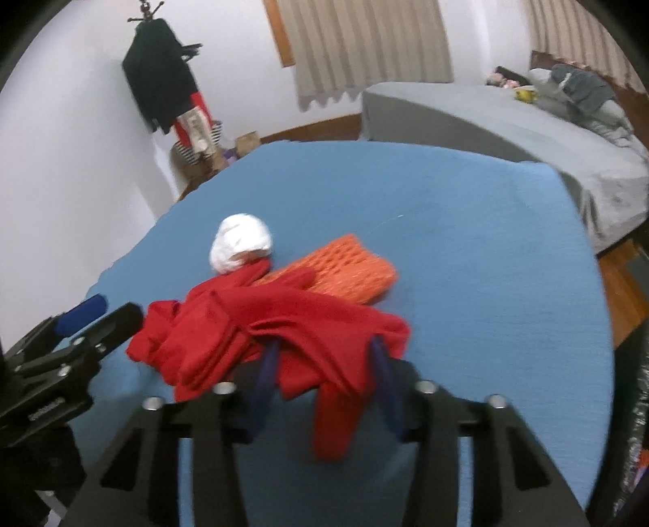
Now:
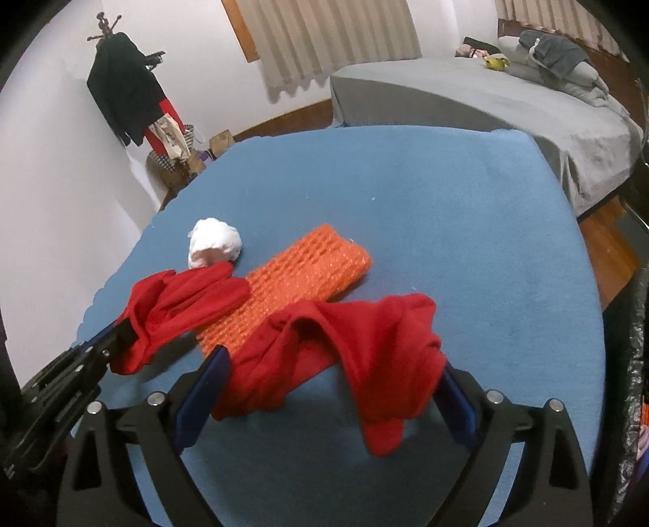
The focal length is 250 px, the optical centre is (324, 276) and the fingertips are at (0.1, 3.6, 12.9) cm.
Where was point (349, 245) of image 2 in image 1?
[374, 259]
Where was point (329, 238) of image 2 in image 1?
[354, 249]
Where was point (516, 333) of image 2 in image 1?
[528, 368]
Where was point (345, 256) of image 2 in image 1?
[370, 269]
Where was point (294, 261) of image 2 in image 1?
[316, 268]
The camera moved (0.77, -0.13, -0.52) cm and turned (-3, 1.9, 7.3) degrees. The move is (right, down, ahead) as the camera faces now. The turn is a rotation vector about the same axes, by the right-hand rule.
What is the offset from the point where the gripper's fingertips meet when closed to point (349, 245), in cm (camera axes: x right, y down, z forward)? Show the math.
In image 1: (374, 259)
Lens distortion: small
Corrected for the turn = (374, 259) rotated by (3, -1.9, -7.3) degrees = (362, 240)
Parallax in x = 362 - 349 = 13 px
Pixels from centre = 362 - 324 = 38 px
Depth = (focal length * move right - pixels from centre * move ahead) / parallax = (250 * 0.77 - 38 * (-0.52)) / 13 = (192.5 - (-19.76)) / 13 = 212.26 / 13 = 16.3 cm
Right of the camera = (x - centre x) * depth / focal length = (349 - 324) * 16.3 / 250 = 1.6 cm
Down from the camera = (y - centre y) * depth / focal length = (245 - 276) * 16.3 / 250 = -2.0 cm
Offset = (right, down, depth) - fingertips = (1.6, -2.0, 16.3) - (0.1, 3.6, 12.9) = (1.5, -5.6, 3.4) cm
Between the fingers? no
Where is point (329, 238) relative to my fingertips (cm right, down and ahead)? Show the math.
In image 1: (354, 249)
Lens distortion: small
Corrected for the turn = (354, 249) rotated by (3, -1.9, -7.3) degrees = (341, 233)
Parallax in x = 341 - 329 = 12 px
Pixels from centre = 341 - 324 = 17 px
Depth = (focal length * move right - pixels from centre * move ahead) / parallax = (250 * 0.77 - 17 * (-0.52)) / 12 = (192.5 - (-8.84)) / 12 = 201.34 / 12 = 16.8 cm
Right of the camera = (x - centre x) * depth / focal length = (329 - 324) * 16.8 / 250 = 0.3 cm
Down from the camera = (y - centre y) * depth / focal length = (238 - 276) * 16.8 / 250 = -2.6 cm
Offset = (right, down, depth) - fingertips = (0.3, -2.6, 16.8) - (0.1, 3.6, 12.9) = (0.2, -6.2, 3.9) cm
Between the fingers? no
